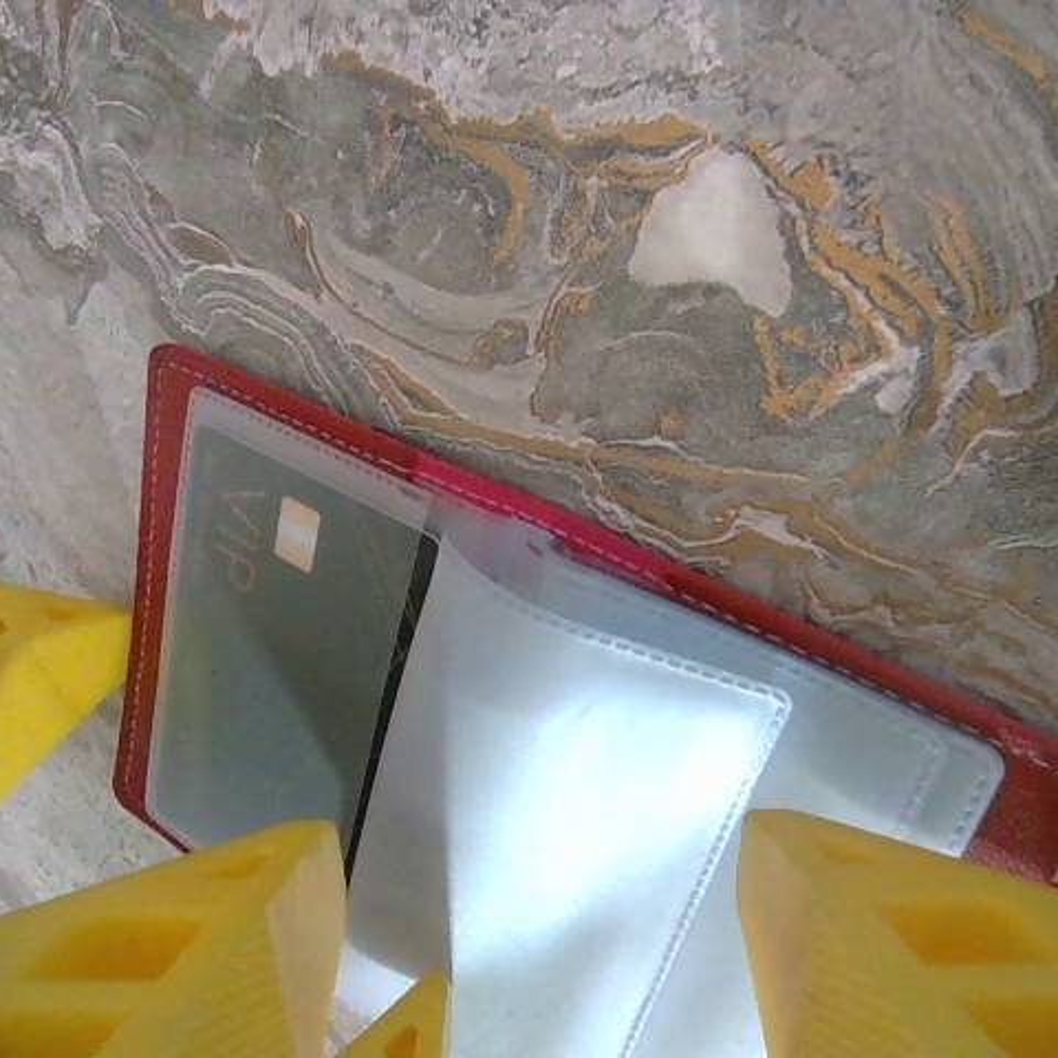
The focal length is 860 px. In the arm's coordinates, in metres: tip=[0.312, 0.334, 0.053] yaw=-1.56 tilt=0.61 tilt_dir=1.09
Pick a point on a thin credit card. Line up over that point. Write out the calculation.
Thin credit card: at (300, 583)
Spot straight below the gripper: (645, 761)
Offset right in the picture ≈ -0.063 m
Offset up in the picture ≈ 0.018 m
Picture right, in the arm's axes = (cos(yaw), sin(yaw)) = (cos(-1.56), sin(-1.56)) = (0.011, -1.000)
Picture up, in the arm's axes = (-sin(yaw), cos(yaw)) = (1.000, 0.011)
Move = offset right × picture right + offset up × picture up = -0.063 × (0.011, -1.000) + 0.018 × (1.000, 0.011) = (0.017, 0.063) m
Target = tip + move = (0.312, 0.334) + (0.017, 0.063) = (0.329, 0.397) m
Length of the move = √(0.017² + 0.063²) = 0.065 m
Lined up to begin with (within 0.02 m)? 0.065 ≥ 0.02, so no
